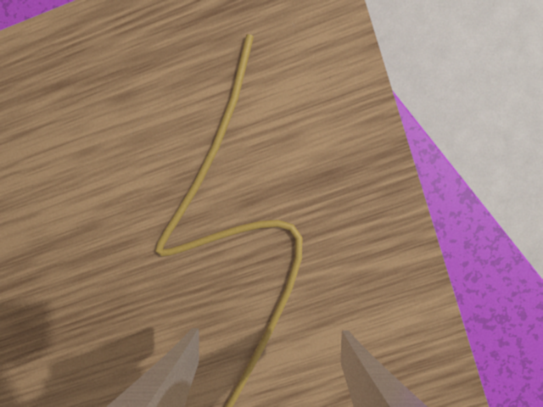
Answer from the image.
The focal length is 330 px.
Prompt: What's the forward offset of pixel x=0, y=13 from the fingertips along the tool axis?
A) 4 inches
B) 9 inches
C) 2 inches
Response: C) 2 inches

Prompt: right shift needed to reach pixel x=142, y=99?
A) Yes
B) No
Response: B) No

Prompt: What horizontal-and-vertical displacement aligns the gripper with pixel x=0, y=13?
A) right: 7 inches, up: 7 inches
B) right: 7 inches, down: 7 inches
C) left: 7 inches, down: 7 inches
D) left: 7 inches, up: 7 inches
Response: D) left: 7 inches, up: 7 inches

